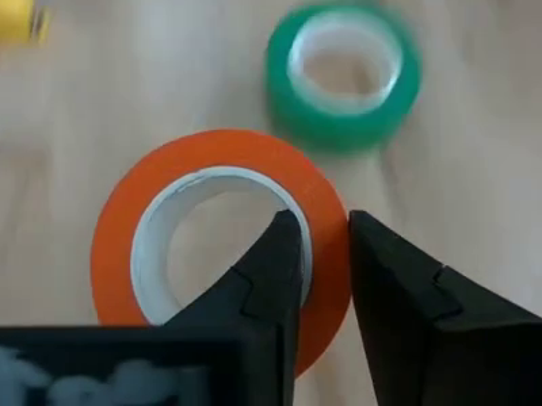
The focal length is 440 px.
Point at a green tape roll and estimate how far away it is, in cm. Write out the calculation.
Location: (334, 121)
Opposite edges: (266, 74), (420, 74)
Apparent size = 420 - 266 = 154 px
Real size ≈ 6.0 cm
Distance from the camera = focal length · real size / apparent size = 440 · 6.0 / 154 = 17.1 cm
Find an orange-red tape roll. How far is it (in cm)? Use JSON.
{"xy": [231, 148], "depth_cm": 11.0}
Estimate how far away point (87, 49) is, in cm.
19.8
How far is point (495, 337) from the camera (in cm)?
4.5
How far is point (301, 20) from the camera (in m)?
0.179
